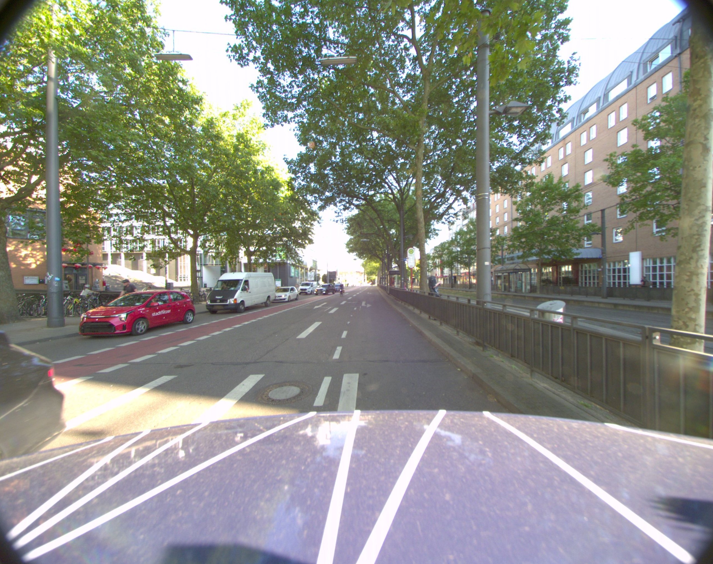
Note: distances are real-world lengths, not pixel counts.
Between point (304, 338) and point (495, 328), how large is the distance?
5320 millimetres

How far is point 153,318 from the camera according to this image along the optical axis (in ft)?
29.4

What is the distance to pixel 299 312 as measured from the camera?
1475 centimetres

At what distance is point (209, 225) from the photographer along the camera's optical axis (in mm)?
18090

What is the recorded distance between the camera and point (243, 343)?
743 centimetres

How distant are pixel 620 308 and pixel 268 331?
17.8 m

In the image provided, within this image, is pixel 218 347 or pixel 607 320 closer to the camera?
pixel 218 347

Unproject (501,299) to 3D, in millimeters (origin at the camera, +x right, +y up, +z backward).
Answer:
(13179, -1588, -22933)

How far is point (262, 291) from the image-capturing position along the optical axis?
57.7 ft

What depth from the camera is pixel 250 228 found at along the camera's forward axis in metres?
29.3

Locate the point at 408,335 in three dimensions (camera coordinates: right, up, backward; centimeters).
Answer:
(161, -166, -782)

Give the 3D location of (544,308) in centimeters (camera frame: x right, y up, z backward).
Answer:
(1120, -161, -1500)

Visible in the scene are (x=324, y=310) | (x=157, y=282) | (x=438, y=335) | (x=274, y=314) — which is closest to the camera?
(x=438, y=335)

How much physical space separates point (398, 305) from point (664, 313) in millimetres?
12219

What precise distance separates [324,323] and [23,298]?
50.3 ft

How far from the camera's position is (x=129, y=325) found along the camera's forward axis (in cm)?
804

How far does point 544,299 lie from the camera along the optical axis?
19.2 meters

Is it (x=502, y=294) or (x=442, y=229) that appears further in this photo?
(x=442, y=229)

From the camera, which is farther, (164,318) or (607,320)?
(607,320)

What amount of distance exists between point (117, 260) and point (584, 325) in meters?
86.5

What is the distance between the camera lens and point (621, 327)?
9.11m

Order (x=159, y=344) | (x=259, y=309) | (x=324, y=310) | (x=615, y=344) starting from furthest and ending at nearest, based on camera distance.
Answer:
(x=259, y=309) → (x=324, y=310) → (x=159, y=344) → (x=615, y=344)

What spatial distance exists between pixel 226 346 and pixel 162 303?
471cm
